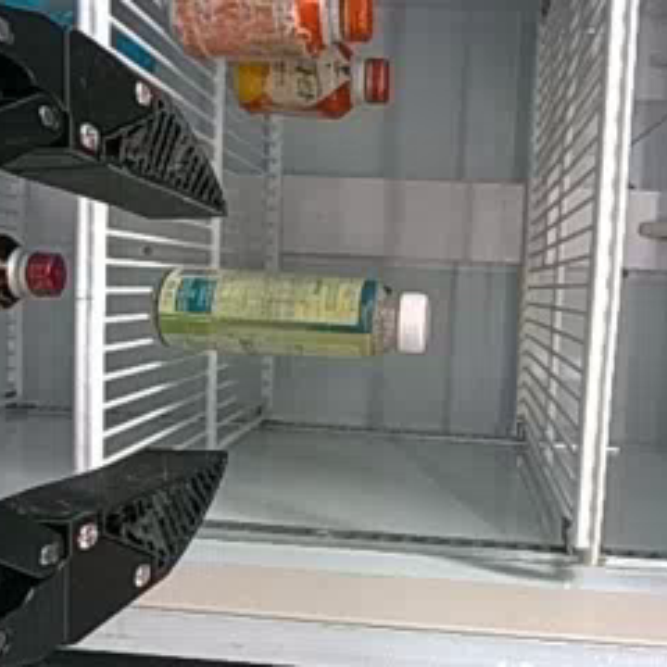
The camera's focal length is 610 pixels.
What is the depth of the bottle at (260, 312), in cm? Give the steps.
Actual size ≈ 17.8 cm
Edges: (155, 306), (427, 324)
Apparent size = √((427 - 155)² + (324 - 306)²) = 273 px
Distance = focal length × actual size / apparent size = 610 × 17.8 / 273 = 39.8 cm
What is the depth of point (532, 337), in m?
0.625
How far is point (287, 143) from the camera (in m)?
0.670
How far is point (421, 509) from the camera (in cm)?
43.0
